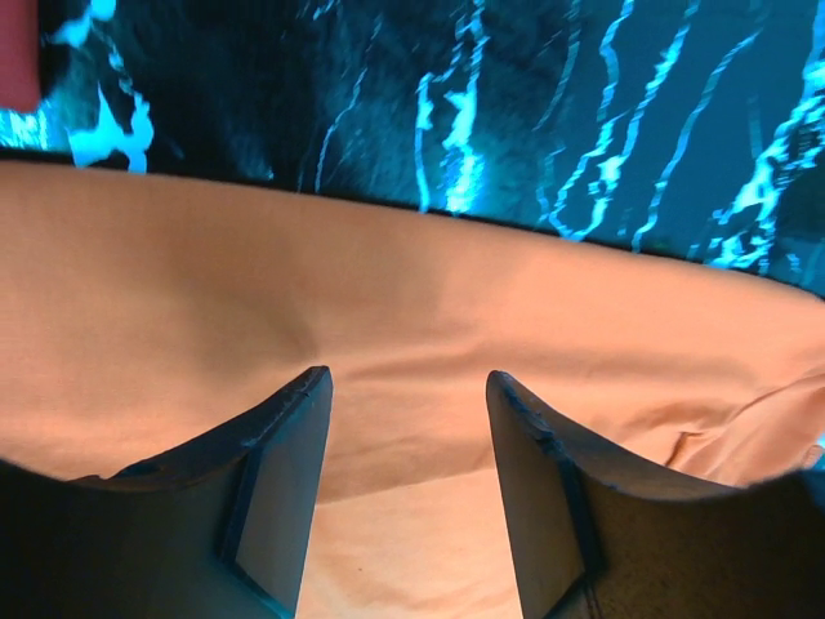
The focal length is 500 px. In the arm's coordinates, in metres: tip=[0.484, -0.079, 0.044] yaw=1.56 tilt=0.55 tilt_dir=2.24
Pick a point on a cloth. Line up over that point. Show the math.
Cloth: at (168, 299)
Where the gripper would land: (379, 340)
Gap right in the picture ≈ -0.058 m
Gap up in the picture ≈ 0.027 m
Picture right, in the arm's axes = (cos(yaw), sin(yaw)) = (cos(1.56), sin(1.56)) = (0.011, 1.000)
Picture up, in the arm's axes = (-sin(yaw), cos(yaw)) = (-1.000, 0.011)
Move = gap right × picture right + gap up × picture up = -0.058 × (0.011, 1.000) + 0.027 × (-1.000, 0.011) = (-0.028, -0.058) m
Goal = tip + move = (0.484, -0.079) + (-0.028, -0.058) = (0.456, -0.137) m
Distance to move = √((-0.028)² + (-0.058)²) = 0.064 m
Lined up to begin with (within 0.02 m)? 0.064 ≥ 0.02, so no
